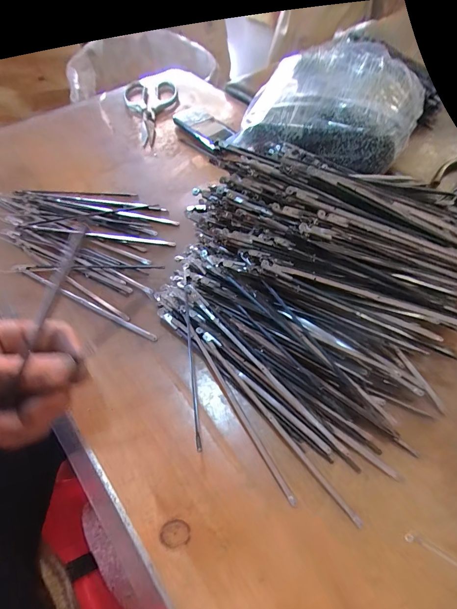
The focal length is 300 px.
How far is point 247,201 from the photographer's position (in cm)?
25.9

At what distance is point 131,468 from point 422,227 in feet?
1.070

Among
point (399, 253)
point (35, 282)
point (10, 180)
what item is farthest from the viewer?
point (10, 180)

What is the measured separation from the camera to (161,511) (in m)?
0.219

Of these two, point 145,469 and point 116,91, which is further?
point 116,91

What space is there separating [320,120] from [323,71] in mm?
121

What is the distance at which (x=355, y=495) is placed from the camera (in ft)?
0.726

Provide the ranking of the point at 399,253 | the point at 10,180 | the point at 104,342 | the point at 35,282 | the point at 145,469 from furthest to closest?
1. the point at 10,180
2. the point at 35,282
3. the point at 104,342
4. the point at 399,253
5. the point at 145,469

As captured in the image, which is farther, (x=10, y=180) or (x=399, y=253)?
(x=10, y=180)

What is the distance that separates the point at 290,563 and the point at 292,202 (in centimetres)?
26.6

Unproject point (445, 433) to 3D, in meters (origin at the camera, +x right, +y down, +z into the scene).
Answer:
(0.175, 0.104, 0.242)

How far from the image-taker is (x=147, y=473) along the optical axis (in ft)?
0.762

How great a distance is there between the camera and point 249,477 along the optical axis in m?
0.228

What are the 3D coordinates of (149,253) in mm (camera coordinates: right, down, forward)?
(-93, -61, 355)

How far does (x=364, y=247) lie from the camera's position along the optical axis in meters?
0.253

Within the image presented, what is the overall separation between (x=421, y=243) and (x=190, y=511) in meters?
0.291

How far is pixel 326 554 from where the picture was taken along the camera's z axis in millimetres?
202

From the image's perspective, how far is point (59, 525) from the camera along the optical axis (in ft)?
1.226

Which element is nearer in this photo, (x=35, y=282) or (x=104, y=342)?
(x=104, y=342)

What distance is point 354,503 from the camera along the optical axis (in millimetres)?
218

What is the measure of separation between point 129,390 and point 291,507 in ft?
0.515

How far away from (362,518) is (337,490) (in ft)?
0.073

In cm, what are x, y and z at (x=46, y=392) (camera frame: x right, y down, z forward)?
(-12.0, 5.8, 19.8)
